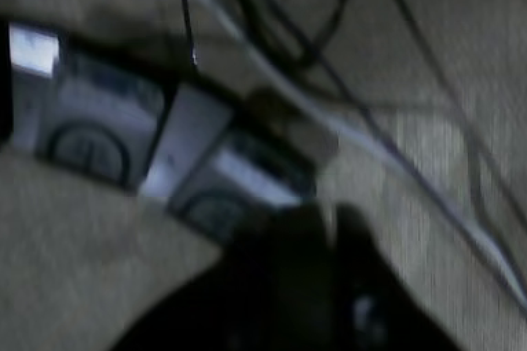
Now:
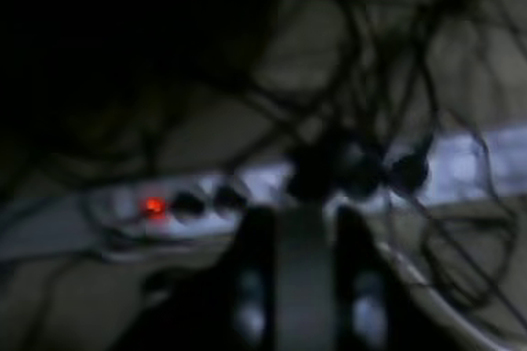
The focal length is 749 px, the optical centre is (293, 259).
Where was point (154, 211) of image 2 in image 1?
out of view
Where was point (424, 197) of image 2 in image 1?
out of view
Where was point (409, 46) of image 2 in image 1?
out of view
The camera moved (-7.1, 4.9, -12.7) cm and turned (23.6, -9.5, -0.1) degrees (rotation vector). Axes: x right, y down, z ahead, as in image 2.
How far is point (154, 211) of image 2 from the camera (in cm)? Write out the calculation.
Match in image 1: out of view, so can't triangulate
Depth by eye ≈ 68.9 cm
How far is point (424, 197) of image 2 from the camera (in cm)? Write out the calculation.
Match in image 1: out of view, so can't triangulate
Depth by eye ≈ 66.6 cm
